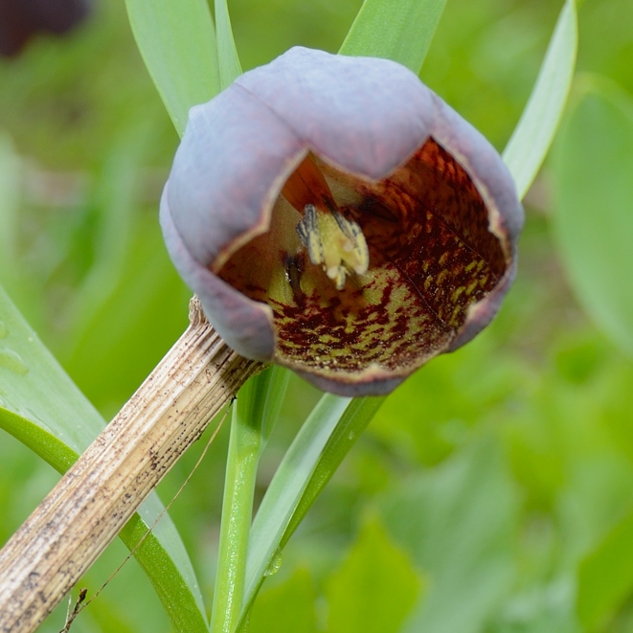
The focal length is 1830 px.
* **estimated width of the mottled yellow flower throat:** 2.0 centimetres
* **lens-to-mottled yellow flower throat distance:** 14.5 centimetres
